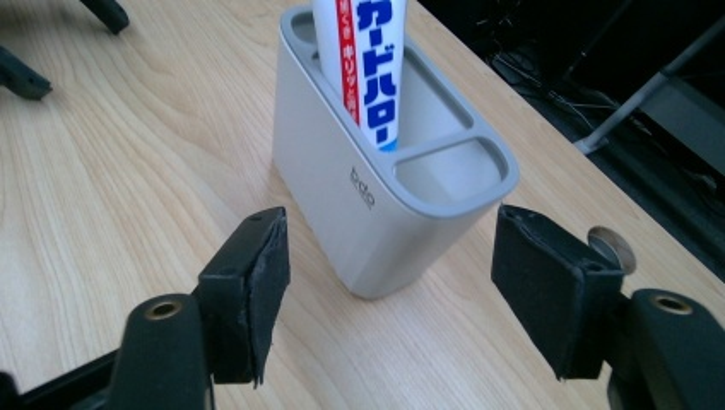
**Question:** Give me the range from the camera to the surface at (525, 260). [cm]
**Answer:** 8.2 centimetres, roughly.

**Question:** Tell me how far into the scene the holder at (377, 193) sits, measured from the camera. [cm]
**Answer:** About 16.5 centimetres.

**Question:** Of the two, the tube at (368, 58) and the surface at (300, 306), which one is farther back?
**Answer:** Probably the surface at (300, 306).

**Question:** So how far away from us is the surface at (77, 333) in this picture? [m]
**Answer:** Maybe 0.194 metres.

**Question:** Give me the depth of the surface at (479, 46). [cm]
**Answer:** Roughly 169.5 centimetres.

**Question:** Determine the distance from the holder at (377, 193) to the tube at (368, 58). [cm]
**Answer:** That's roughly 6.7 centimetres.

